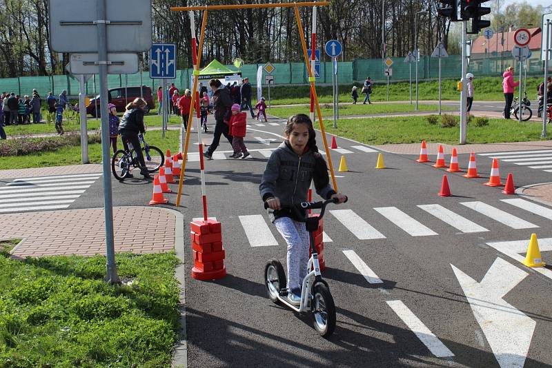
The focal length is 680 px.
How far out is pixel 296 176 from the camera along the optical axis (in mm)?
5898

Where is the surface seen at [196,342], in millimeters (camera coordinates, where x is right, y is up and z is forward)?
(-639, -1270, 5414)

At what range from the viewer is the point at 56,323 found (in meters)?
5.62

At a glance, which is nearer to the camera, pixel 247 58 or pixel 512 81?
pixel 512 81

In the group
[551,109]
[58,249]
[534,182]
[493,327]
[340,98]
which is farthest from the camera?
[340,98]

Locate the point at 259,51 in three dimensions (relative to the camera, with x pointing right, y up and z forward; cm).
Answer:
(-164, 1292, 6569)

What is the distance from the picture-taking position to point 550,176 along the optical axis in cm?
1393

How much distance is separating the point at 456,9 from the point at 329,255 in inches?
401

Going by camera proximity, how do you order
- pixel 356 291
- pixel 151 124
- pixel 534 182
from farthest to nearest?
1. pixel 151 124
2. pixel 534 182
3. pixel 356 291

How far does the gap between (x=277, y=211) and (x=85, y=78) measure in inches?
521

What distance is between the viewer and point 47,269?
748 cm

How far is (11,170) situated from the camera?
18.3 meters

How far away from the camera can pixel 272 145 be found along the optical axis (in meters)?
22.0

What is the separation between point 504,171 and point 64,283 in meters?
10.8

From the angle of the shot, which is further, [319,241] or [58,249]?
[58,249]

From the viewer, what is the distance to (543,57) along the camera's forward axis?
66.6 feet

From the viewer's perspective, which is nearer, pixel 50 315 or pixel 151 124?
pixel 50 315

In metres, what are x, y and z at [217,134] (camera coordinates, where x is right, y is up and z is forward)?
(-1.61, 1.38, 18.64)

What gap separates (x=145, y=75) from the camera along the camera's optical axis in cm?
5638

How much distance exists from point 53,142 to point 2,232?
14.0 m

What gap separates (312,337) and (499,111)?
3101 centimetres

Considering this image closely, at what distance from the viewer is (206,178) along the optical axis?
15086 millimetres

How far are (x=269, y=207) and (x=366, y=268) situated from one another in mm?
2309
